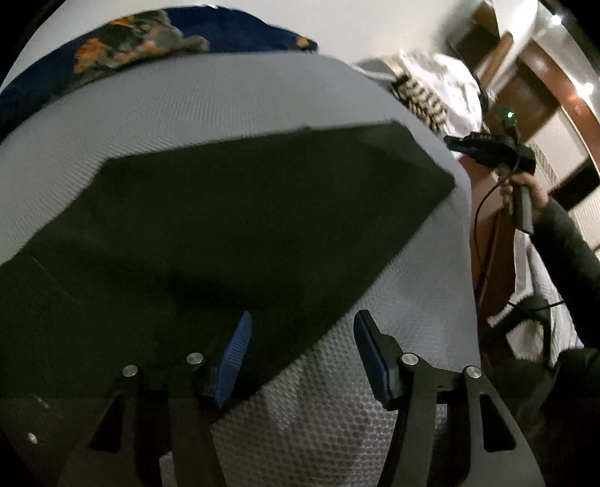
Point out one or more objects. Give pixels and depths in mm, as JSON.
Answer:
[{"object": "pale grey textured mattress", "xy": [195, 109], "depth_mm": 242}]

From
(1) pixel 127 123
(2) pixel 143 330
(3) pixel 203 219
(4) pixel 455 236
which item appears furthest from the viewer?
(4) pixel 455 236

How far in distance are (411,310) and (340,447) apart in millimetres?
150

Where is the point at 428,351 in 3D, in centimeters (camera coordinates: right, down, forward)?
(12.9, 9.9, 19.2)

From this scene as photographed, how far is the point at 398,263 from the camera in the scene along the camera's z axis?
0.237 metres

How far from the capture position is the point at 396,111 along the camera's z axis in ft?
1.621

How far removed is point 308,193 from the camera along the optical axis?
0.741ft

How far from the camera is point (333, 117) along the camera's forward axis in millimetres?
337

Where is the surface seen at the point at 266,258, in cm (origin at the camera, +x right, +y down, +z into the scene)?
(-2.6, 0.3, 17.8)

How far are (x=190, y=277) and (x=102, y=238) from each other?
0.083 metres

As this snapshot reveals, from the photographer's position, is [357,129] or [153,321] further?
[357,129]

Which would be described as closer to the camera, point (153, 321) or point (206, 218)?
point (153, 321)

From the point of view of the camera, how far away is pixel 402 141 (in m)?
0.374

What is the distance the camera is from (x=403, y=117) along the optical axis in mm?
492

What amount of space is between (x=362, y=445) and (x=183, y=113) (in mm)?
404

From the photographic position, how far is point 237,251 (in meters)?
0.172

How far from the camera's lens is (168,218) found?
0.529 ft

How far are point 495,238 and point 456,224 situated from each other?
1712 millimetres
